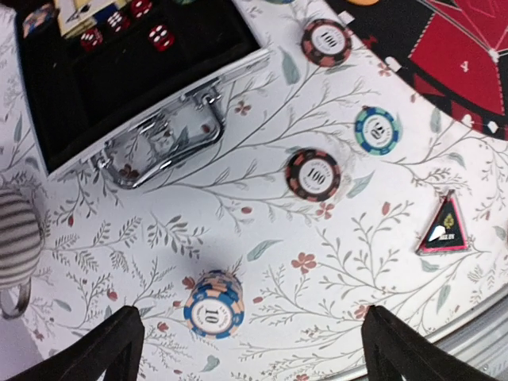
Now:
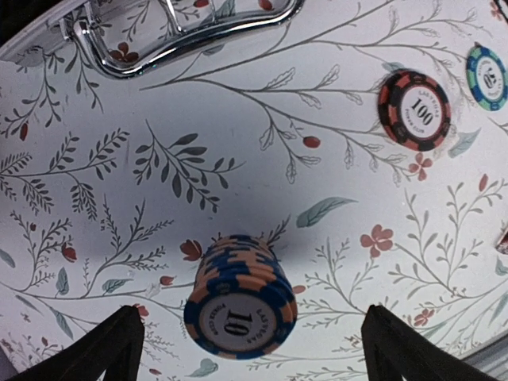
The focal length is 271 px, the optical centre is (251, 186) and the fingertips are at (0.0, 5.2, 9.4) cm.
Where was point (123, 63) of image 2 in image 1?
[130, 180]
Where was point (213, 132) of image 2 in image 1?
[189, 213]
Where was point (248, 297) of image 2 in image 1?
[213, 300]
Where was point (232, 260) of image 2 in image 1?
[204, 283]
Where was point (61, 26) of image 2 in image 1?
[88, 162]
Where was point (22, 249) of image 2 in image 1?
[77, 297]
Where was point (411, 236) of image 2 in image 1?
[329, 256]
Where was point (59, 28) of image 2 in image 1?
[87, 163]
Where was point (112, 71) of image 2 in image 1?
[124, 186]
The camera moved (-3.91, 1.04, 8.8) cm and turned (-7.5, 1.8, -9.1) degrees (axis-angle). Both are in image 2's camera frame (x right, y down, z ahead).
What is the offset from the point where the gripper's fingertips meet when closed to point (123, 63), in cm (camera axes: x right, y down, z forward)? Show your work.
Match in image 1: (130, 180)
Lens distortion: too large to triangulate
Depth by eye ≈ 10.8 cm
Right of the camera ≈ -6.0 cm
Down from the camera ≈ -5.7 cm
From the fingertips = (right, down, depth) - fingertips = (-6.0, -5.7, 10.8) - (0.0, 5.2, 9.4) = (-6.0, -10.9, 1.4) cm
Is that point where the fingertips would close? no
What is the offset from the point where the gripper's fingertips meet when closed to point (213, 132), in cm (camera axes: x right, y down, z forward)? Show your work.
Match in image 1: (189, 213)
Lens distortion: small
Without the rotation = (189, 213) rotated by (7.5, -1.8, 9.1) degrees = (179, 167)
Disparity in y = 167 - 132 = 35 px
Pixels from centre = 167 - 186 = -19 px
Depth = (focal length · move down - pixels from centre · move ahead) / disparity = (271 · 1.04 - (-19) · 8.8) / 35 = (281.84 - (-167.2)) / 35 = 449.04 / 35 = 12.8 cm
Right of the camera = (x - centre x) · depth / focal length = (213 - 251) · 12.8 / 271 = -1.8 cm
Down from the camera = (y - centre y) · depth / focal length = (132 - 186) · 12.8 / 271 = -2.6 cm
From the fingertips = (right, down, depth) - fingertips = (-1.8, -2.6, 12.8) - (0.0, 5.2, 9.4) = (-1.8, -7.8, 3.4) cm
Is that point where the fingertips would close? no
